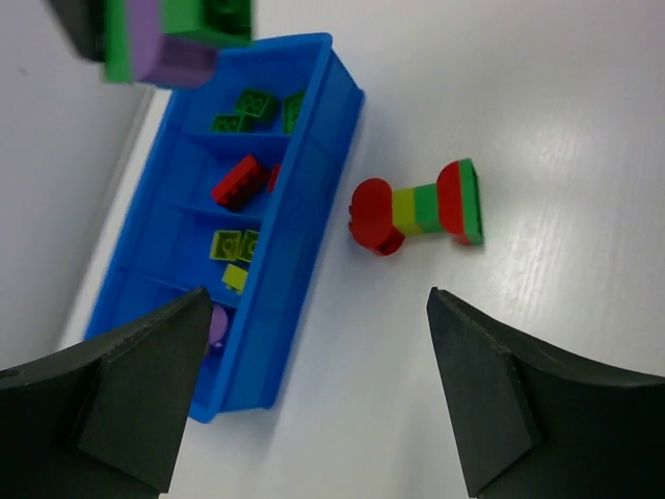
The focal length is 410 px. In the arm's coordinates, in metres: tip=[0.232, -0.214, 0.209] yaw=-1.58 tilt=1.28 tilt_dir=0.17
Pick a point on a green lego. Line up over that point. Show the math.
Green lego: pixel (215, 23)
Going straight down, the gripper lands at: (466, 352)
Gap right in the image ~ -0.015 m
Gap up in the image ~ 0.099 m
Image right, in the arm's axes = (cos(yaw), sin(yaw)) = (cos(-1.58), sin(-1.58)) = (-0.009, -1.000)
Image up, in the arm's axes = (-sin(yaw), cos(yaw)) = (1.000, -0.009)
Move = gap right * image right + gap up * image up = -0.015 * (-0.009, -1.000) + 0.099 * (1.000, -0.009) = (0.099, 0.014) m
Goal = tip + move = (0.232, -0.214) + (0.099, 0.014) = (0.331, -0.200) m
Length of the move = sqrt(0.099**2 + 0.014**2) = 0.100 m
Lined up before moving (within 0.02 m)? 0.100 >= 0.02, so no
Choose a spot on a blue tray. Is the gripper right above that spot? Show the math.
Blue tray: pixel (160, 260)
Going straight down, the gripper lands at: (466, 352)
Gap right in the image ~ -0.314 m
Gap up in the image ~ 0.118 m
Image right, in the arm's axes = (cos(yaw), sin(yaw)) = (cos(-1.58), sin(-1.58)) = (-0.009, -1.000)
Image up, in the arm's axes = (-sin(yaw), cos(yaw)) = (1.000, -0.009)
Move = gap right * image right + gap up * image up = -0.314 * (-0.009, -1.000) + 0.118 * (1.000, -0.009) = (0.121, 0.313) m
Goal = tip + move = (0.232, -0.214) + (0.121, 0.313) = (0.353, 0.099) m
Length of the move = sqrt(0.121**2 + 0.313**2) = 0.336 m
Lined up (within 0.02 m)? 0.336 >= 0.02, so no
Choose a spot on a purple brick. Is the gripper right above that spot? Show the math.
Purple brick: pixel (164, 61)
Going straight down, the gripper lands at: (466, 352)
Gap right in the image ~ -0.038 m
Gap up in the image ~ 0.090 m
Image right, in the arm's axes = (cos(yaw), sin(yaw)) = (cos(-1.58), sin(-1.58)) = (-0.009, -1.000)
Image up, in the arm's axes = (-sin(yaw), cos(yaw)) = (1.000, -0.009)
Move = gap right * image right + gap up * image up = -0.038 * (-0.009, -1.000) + 0.090 * (1.000, -0.009) = (0.090, 0.037) m
Goal = tip + move = (0.232, -0.214) + (0.090, 0.037) = (0.322, -0.177) m
Length of the move = sqrt(0.090**2 + 0.037**2) = 0.097 m
Lined up (within 0.02 m)? 0.097 >= 0.02, so no
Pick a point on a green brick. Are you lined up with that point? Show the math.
Green brick: pixel (426, 192)
Going straight down, the gripper lands at: (466, 352)
Gap right in the image ~ -0.008 m
Gap up in the image ~ 0.124 m
Image right, in the arm's axes = (cos(yaw), sin(yaw)) = (cos(-1.58), sin(-1.58)) = (-0.009, -1.000)
Image up, in the arm's axes = (-sin(yaw), cos(yaw)) = (1.000, -0.009)
Move = gap right * image right + gap up * image up = -0.008 * (-0.009, -1.000) + 0.124 * (1.000, -0.009) = (0.124, 0.007) m
Goal = tip + move = (0.232, -0.214) + (0.124, 0.007) = (0.356, -0.207) m
Length of the move = sqrt(0.124**2 + 0.007**2) = 0.124 m
Lined up (within 0.02 m)? 0.124 >= 0.02, so no
